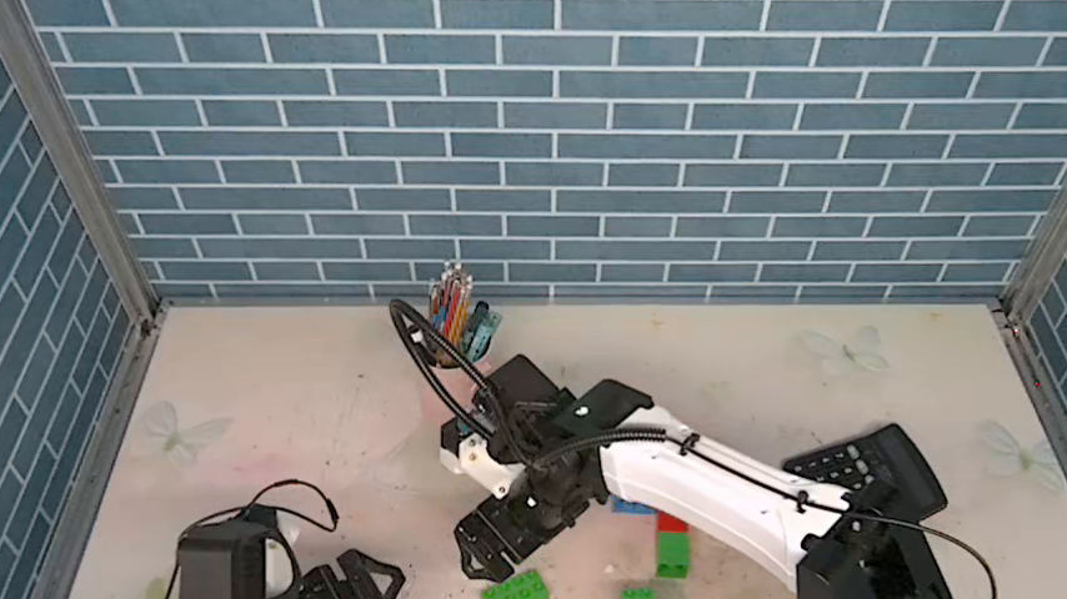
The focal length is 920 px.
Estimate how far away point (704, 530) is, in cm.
65.2
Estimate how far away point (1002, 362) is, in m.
1.180
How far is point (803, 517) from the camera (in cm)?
59.0
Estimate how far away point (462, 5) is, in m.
0.950
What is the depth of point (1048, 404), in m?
1.199
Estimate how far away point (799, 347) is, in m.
1.200
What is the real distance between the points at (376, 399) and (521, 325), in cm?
21.9
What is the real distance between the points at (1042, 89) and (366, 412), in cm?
86.0
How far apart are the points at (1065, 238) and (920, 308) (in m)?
0.194
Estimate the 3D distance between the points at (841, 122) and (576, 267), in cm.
37.4
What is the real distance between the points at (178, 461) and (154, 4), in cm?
49.8
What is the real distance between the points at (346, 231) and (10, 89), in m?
0.390
